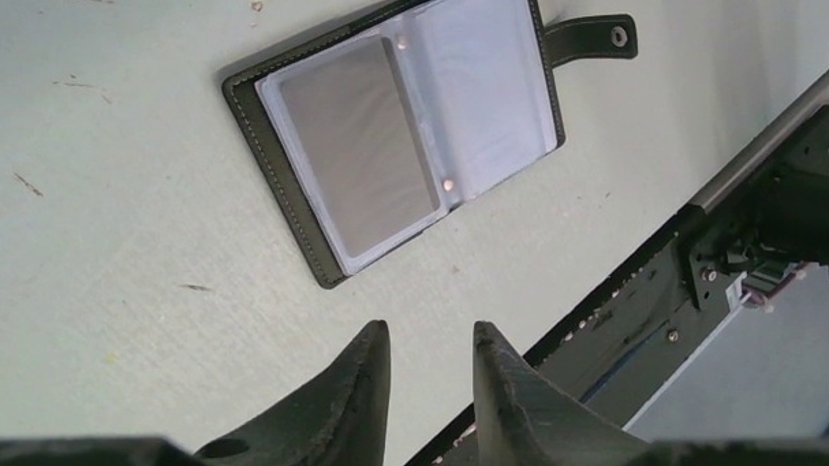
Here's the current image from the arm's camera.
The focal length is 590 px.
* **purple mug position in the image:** No purple mug visible
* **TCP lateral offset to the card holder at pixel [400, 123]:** Left 1.4 centimeters
